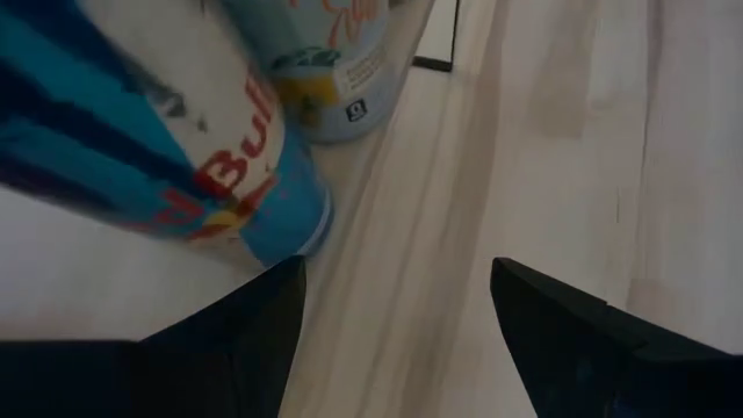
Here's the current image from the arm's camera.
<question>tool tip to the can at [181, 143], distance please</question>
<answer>About 6.9 cm.</answer>
